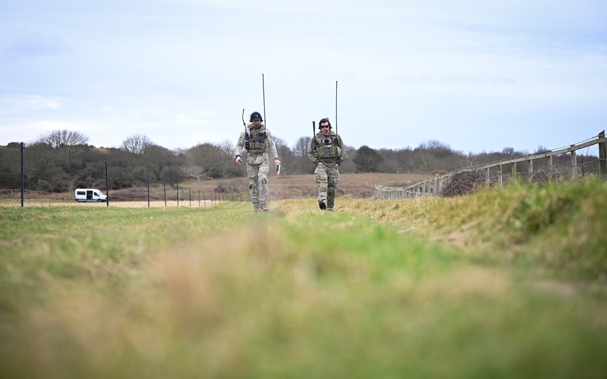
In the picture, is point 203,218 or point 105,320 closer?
point 105,320

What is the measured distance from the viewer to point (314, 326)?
2.46 meters

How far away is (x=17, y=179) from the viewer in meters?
47.7

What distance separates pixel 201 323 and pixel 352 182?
207 feet

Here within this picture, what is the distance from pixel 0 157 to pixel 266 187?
41827 millimetres

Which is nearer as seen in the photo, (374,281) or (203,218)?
(374,281)

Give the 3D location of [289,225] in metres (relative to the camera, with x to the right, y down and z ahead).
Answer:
(-0.17, 0.45, 6.79)

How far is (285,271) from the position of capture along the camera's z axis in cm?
322

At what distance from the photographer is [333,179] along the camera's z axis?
1483 cm

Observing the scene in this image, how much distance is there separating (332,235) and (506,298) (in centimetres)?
226

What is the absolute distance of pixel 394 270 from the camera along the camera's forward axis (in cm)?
334

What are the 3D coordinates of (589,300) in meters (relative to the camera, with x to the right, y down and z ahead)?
(1.70, 0.66, 3.19)

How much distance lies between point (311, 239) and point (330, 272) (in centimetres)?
90

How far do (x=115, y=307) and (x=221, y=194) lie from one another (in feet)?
188

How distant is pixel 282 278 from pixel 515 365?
1.34 m

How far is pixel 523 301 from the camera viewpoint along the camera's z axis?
9.32 feet

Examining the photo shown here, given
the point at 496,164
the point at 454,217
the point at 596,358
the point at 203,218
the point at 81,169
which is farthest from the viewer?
the point at 81,169

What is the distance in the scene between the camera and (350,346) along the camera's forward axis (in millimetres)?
2334

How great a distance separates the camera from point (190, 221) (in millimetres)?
9469

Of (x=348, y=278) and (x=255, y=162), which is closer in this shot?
(x=348, y=278)

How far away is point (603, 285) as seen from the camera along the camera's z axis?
11.9ft

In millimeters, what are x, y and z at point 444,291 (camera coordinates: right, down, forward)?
(760, 554, 2887)

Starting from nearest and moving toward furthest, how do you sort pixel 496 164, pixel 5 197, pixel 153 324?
1. pixel 153 324
2. pixel 496 164
3. pixel 5 197
